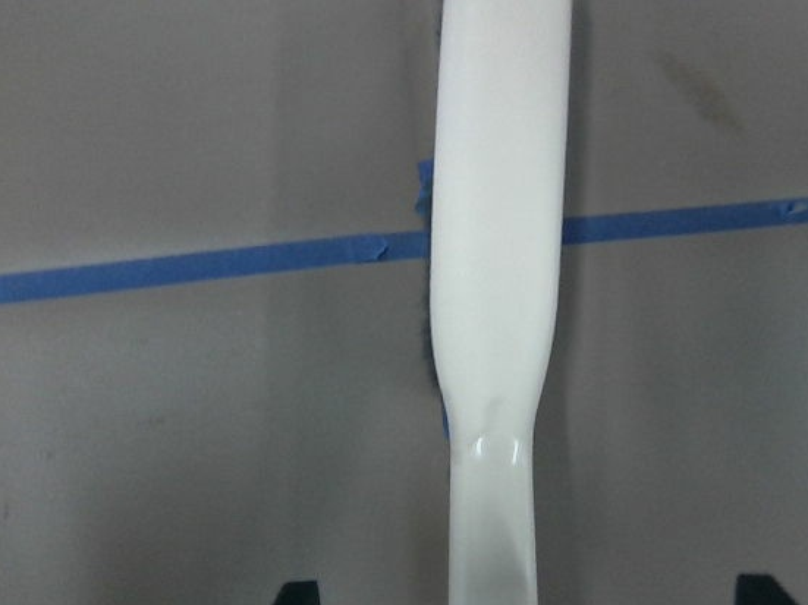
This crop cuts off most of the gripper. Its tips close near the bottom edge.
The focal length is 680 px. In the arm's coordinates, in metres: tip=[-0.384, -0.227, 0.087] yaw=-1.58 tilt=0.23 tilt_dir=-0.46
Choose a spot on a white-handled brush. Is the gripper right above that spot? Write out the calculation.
White-handled brush: at (503, 46)
Where the gripper would land: (500, 562)
Gap right in the picture ≈ 0.002 m
Gap up in the picture ≈ 0.150 m
Picture right, in the arm's axes = (cos(yaw), sin(yaw)) = (cos(-1.58), sin(-1.58)) = (-0.009, -1.000)
Picture up, in the arm's axes = (-sin(yaw), cos(yaw)) = (1.000, -0.009)
Move = gap right × picture right + gap up × picture up = 0.002 × (-0.009, -1.000) + 0.150 × (1.000, -0.009) = (0.150, -0.003) m
New position = tip + move = (-0.384, -0.227) + (0.150, -0.003) = (-0.234, -0.230) m
Distance to move = √(0.150² + (-0.003)²) = 0.150 m
Lined up (within 0.02 m)? 0.150 ≥ 0.02, so no
